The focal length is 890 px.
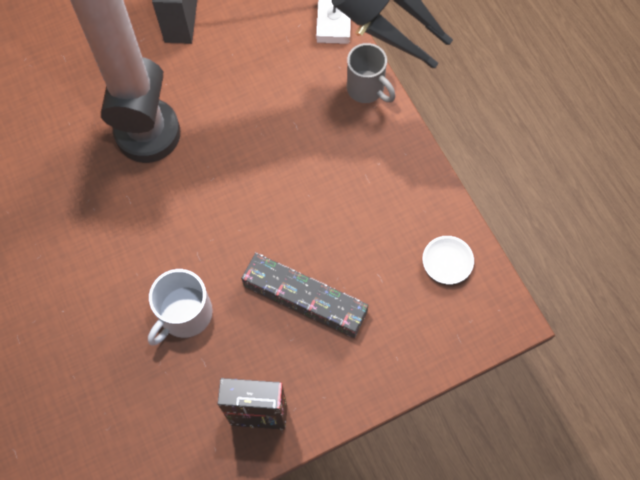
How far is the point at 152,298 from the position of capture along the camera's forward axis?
1356 millimetres

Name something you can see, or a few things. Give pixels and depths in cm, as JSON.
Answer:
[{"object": "box", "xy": [305, 295], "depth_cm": 139.0}]

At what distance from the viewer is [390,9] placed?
8.107 ft

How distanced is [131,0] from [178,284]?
0.57 metres

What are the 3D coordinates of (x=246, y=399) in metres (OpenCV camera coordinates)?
(-0.099, 0.215, 1.200)

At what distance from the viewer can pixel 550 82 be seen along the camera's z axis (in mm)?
2381

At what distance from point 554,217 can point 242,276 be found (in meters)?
1.10

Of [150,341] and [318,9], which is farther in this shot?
[318,9]

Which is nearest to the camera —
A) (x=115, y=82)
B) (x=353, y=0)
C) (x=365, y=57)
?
(x=353, y=0)

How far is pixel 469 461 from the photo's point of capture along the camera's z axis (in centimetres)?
202.5

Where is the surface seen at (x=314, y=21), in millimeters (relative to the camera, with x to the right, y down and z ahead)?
(-10, -398, 1623)

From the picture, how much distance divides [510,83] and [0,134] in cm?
137.3

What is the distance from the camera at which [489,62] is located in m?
2.41

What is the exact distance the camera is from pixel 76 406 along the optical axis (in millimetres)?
1373

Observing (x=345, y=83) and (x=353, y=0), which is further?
(x=345, y=83)

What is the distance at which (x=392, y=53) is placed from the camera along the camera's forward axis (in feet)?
7.94

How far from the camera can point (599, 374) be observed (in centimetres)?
209.4

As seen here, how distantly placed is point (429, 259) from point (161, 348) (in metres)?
0.45
